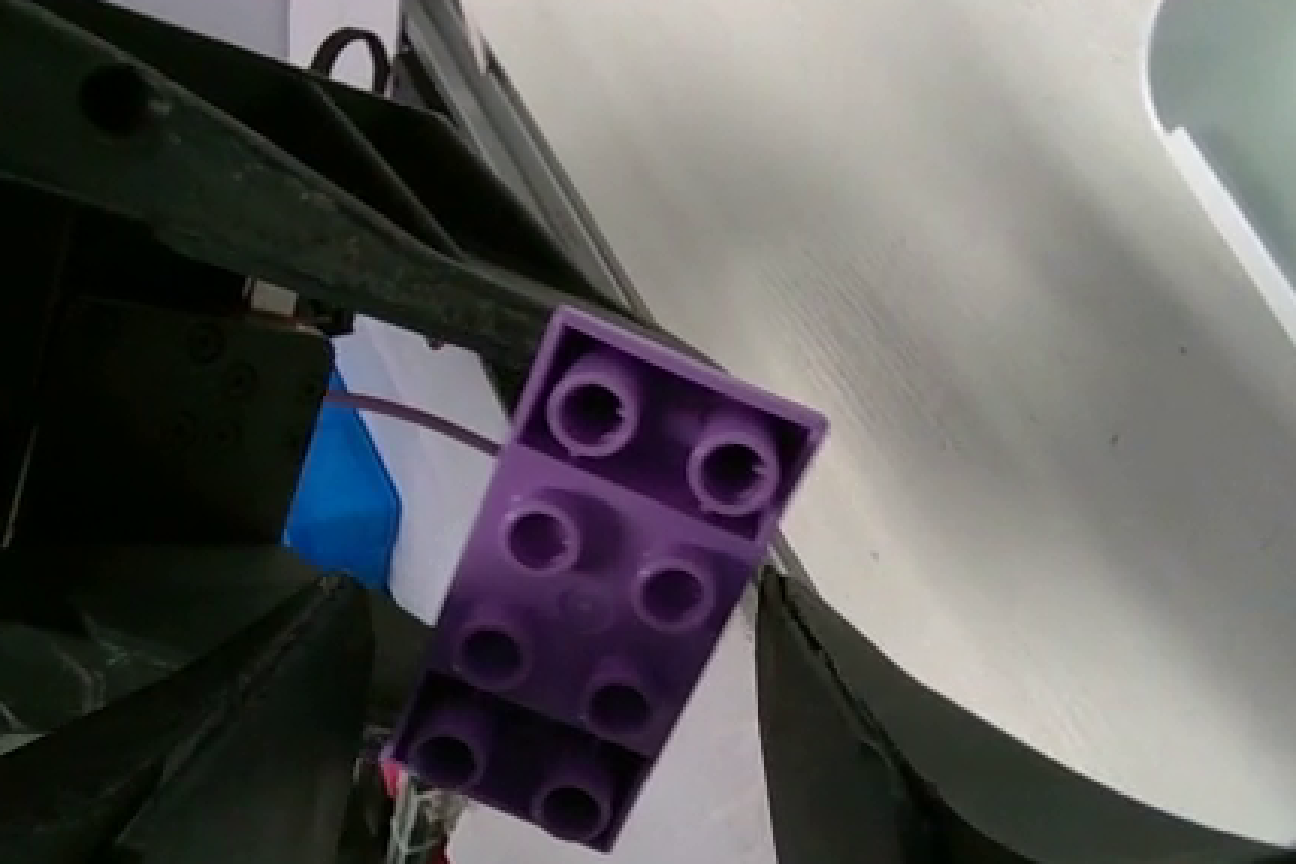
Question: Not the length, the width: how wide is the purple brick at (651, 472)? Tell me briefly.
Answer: Best guess: 31 millimetres.

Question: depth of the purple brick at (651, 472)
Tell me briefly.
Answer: Looks like 133 millimetres.

